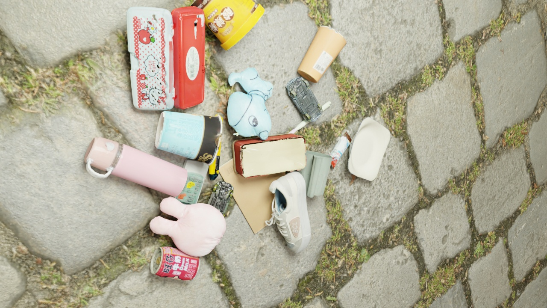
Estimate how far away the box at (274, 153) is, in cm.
93.1
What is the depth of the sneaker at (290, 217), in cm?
98.5
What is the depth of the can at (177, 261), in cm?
88.7
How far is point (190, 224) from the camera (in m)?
0.84
